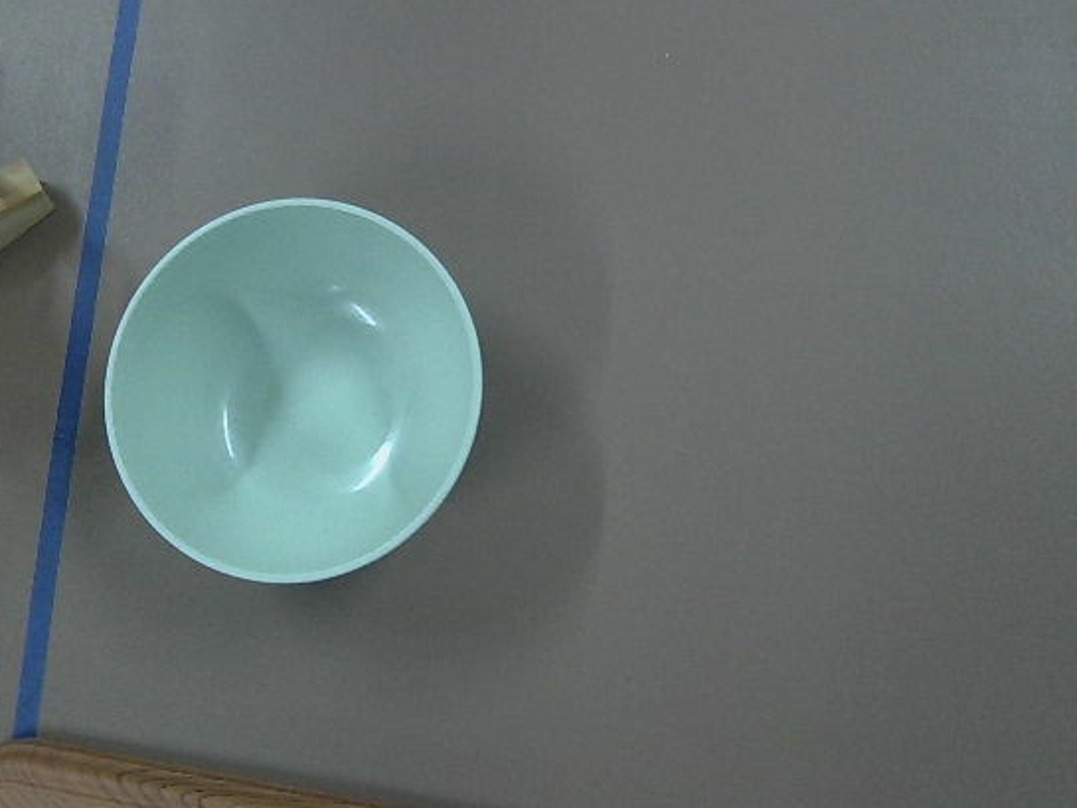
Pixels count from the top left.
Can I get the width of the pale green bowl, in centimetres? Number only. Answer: 13.4
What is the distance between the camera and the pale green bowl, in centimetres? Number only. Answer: 37.1
